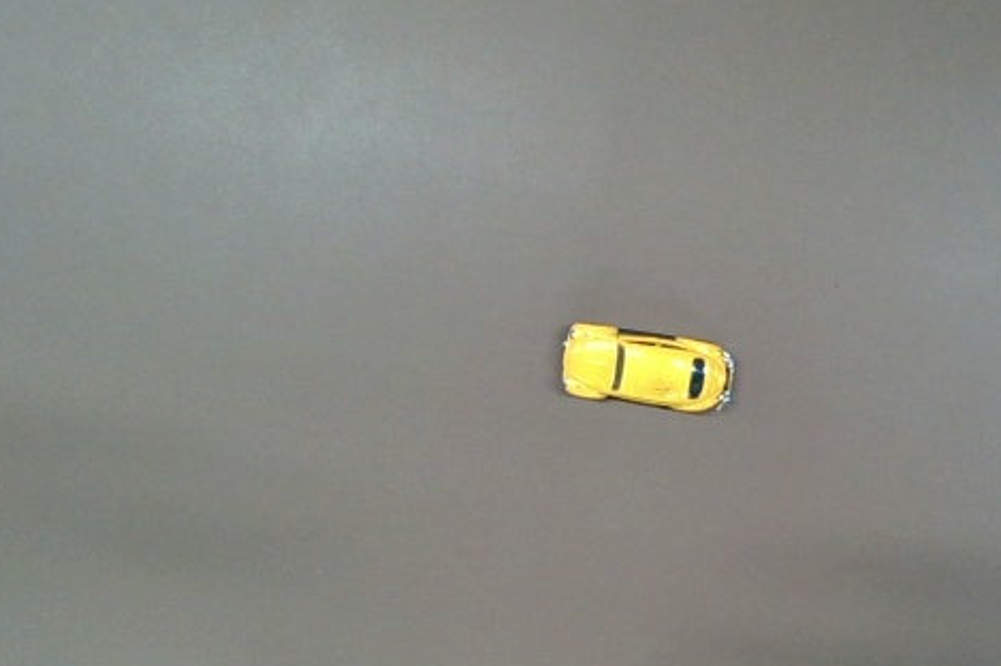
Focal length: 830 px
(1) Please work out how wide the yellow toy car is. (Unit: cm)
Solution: 4.3 centimeters
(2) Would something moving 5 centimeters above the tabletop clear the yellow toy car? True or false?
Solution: true
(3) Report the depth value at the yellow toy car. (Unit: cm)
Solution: 52.0 centimeters
